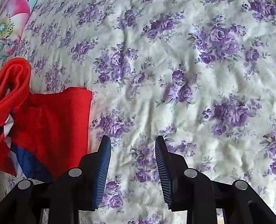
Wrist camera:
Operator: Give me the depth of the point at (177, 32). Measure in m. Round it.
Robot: I'd say 0.21 m.
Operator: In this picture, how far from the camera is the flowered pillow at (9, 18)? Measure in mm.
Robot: Looks like 392 mm.
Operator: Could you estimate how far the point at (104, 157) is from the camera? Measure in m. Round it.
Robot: 0.10 m from the camera.
